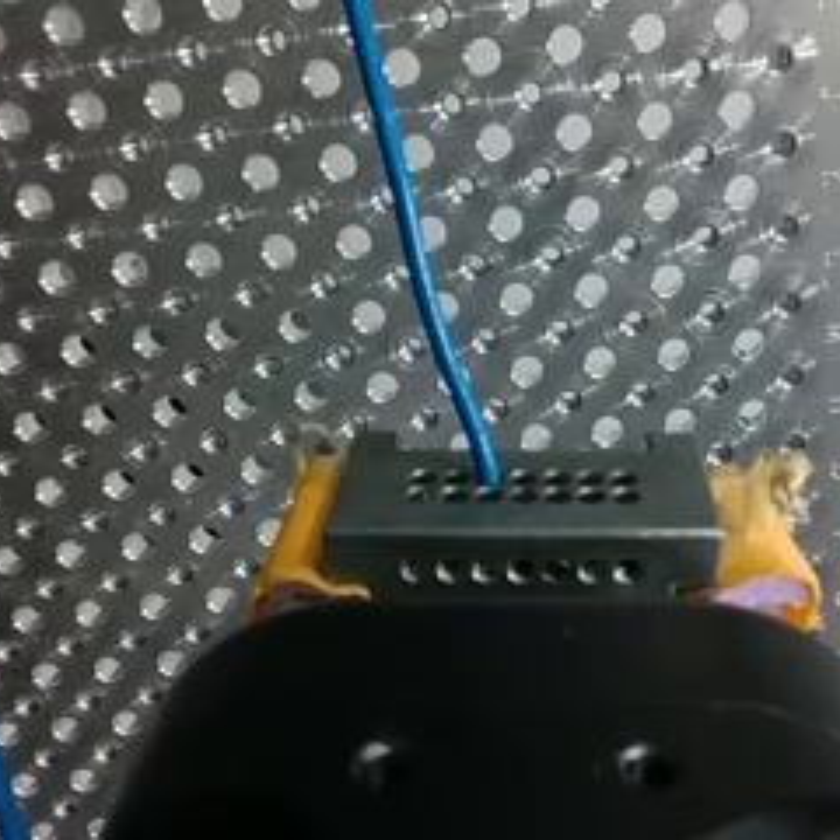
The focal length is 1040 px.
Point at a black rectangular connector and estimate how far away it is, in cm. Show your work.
Pixel: (596, 526)
Opposite edges: (330, 516), (715, 516)
Span in the image = 715 − 330 = 385 px
Actual span ≈ 4.3 cm
Depth = focal length × actual span / span in the image = 1040 × 4.3 / 385 = 11.6 cm
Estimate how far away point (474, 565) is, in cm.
11.7
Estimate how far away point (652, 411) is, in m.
0.287
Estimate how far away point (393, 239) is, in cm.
27.3
